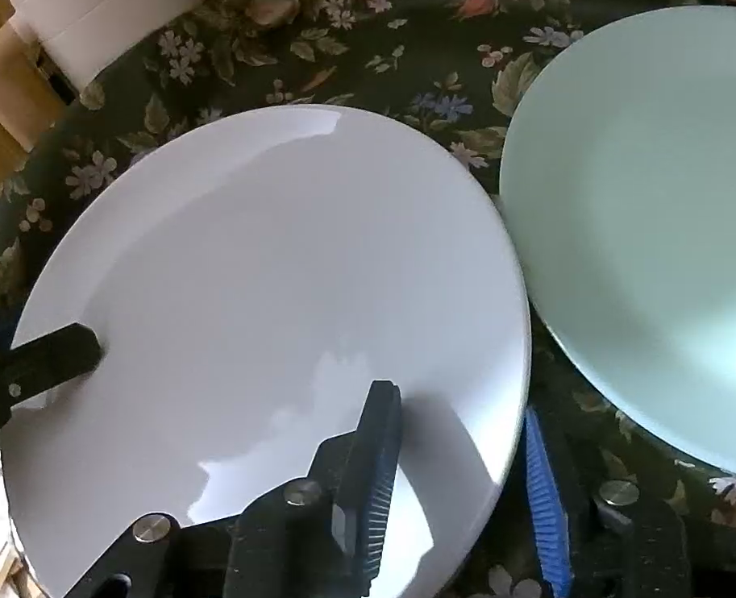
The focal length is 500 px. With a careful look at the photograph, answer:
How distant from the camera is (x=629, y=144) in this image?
0.149 m

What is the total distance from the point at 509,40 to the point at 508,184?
0.092 meters

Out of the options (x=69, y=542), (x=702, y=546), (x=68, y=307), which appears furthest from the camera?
(x=68, y=307)

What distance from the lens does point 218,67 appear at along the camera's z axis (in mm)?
226

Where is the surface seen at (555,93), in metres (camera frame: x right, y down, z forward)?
(0.064, -0.073, 0.155)

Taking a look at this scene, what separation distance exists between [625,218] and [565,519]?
0.104 meters

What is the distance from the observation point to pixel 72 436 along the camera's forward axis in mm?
162

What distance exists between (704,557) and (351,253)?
127 millimetres

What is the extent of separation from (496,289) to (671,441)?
58 millimetres

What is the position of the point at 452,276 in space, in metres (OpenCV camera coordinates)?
(0.023, -0.006, 0.132)

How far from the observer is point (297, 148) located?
17.8 centimetres

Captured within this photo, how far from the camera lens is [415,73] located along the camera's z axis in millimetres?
199

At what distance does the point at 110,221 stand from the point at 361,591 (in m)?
0.184

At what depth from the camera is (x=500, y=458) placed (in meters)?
0.101

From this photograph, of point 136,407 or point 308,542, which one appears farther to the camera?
point 136,407

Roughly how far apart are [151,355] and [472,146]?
13.9 centimetres

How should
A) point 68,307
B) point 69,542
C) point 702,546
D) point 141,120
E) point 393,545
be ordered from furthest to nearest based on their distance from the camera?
1. point 141,120
2. point 68,307
3. point 69,542
4. point 393,545
5. point 702,546

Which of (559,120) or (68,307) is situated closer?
(559,120)

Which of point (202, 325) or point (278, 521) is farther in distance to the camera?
point (202, 325)

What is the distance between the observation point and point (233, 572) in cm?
6.3

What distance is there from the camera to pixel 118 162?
8.50 inches

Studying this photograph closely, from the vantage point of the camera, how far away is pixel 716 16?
0.142 m

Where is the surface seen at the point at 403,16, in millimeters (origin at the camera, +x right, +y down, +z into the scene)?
(13, -143, 224)
